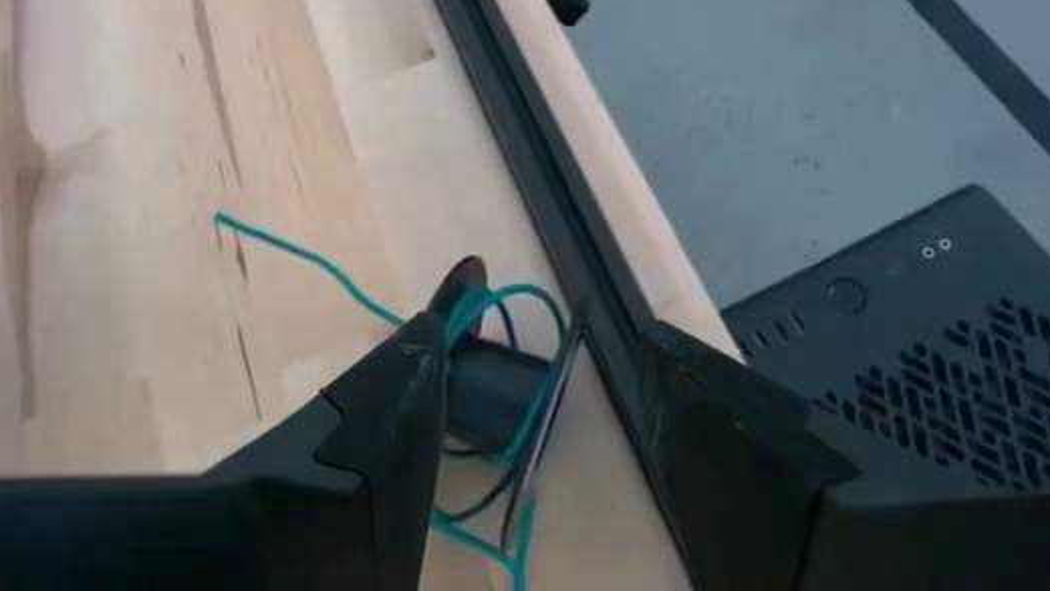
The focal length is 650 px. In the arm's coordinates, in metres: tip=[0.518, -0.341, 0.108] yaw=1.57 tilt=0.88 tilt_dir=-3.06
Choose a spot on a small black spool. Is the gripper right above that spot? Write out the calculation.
Small black spool: at (492, 394)
Where the gripper would land: (551, 433)
Gap right in the picture ~ -0.014 m
Gap up in the picture ~ 0.008 m
Picture right, in the arm's axes = (cos(yaw), sin(yaw)) = (cos(1.57), sin(1.57)) = (0.001, 1.000)
Picture up, in the arm's axes = (-sin(yaw), cos(yaw)) = (-1.000, 0.001)
Move = gap right * picture right + gap up * picture up = -0.014 * (0.001, 1.000) + 0.008 * (-1.000, 0.001) = (-0.008, -0.014) m
Target = tip + move = (0.518, -0.341) + (-0.008, -0.014) = (0.510, -0.355) m
Length of the move = sqrt((-0.008)**2 + (-0.014)**2) = 0.016 m
Lined up (within 0.02 m)? 0.016 < 0.02, so yes
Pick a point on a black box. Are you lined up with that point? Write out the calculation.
Black box: at (928, 349)
Where the gripper would land: (551, 433)
Gap right in the picture ~ 0.218 m
Gap up in the picture ~ 0.086 m
Picture right, in the arm's axes = (cos(yaw), sin(yaw)) = (cos(1.57), sin(1.57)) = (0.001, 1.000)
Picture up, in the arm's axes = (-sin(yaw), cos(yaw)) = (-1.000, 0.001)
Move = gap right * picture right + gap up * picture up = 0.218 * (0.001, 1.000) + 0.086 * (-1.000, 0.001) = (-0.086, 0.218) m
Target = tip + move = (0.518, -0.341) + (-0.086, 0.218) = (0.432, -0.123) m
Length of the move = sqrt((-0.086)**2 + 0.218**2) = 0.234 m
Lined up (within 0.02 m)? 0.234 >= 0.02, so no
